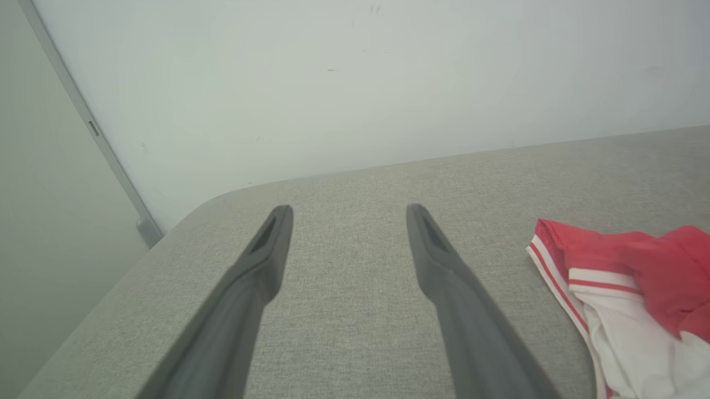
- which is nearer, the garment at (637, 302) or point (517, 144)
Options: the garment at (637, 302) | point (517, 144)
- the garment at (637, 302)
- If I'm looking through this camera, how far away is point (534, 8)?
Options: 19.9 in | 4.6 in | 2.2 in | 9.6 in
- 19.9 in
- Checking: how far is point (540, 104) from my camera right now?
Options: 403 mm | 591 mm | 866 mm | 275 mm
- 591 mm
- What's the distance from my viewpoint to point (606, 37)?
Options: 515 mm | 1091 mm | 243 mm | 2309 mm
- 515 mm
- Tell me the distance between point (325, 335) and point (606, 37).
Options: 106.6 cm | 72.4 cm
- 72.4 cm
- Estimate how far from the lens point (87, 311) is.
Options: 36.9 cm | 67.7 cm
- 67.7 cm
